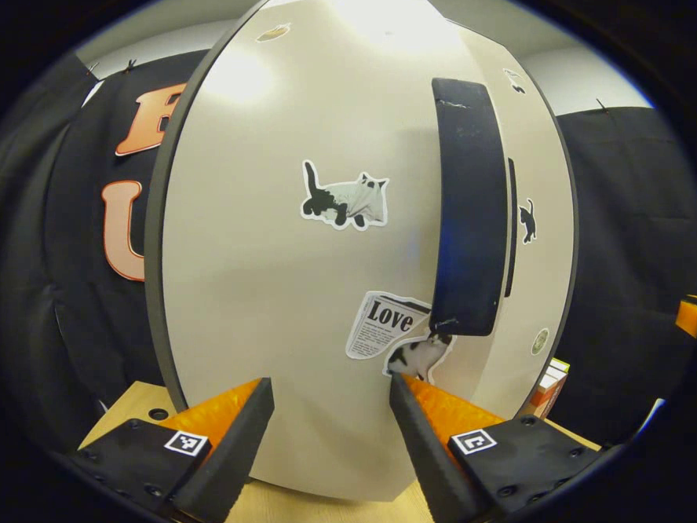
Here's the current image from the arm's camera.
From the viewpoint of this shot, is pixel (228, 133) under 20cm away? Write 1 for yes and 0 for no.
1
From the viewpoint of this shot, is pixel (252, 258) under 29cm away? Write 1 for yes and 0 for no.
1
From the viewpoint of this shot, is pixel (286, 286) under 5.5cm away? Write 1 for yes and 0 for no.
0
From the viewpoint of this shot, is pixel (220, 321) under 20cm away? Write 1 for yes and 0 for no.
1
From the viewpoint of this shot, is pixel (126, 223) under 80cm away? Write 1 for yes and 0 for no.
1
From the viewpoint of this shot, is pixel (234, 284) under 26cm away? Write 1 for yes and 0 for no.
1
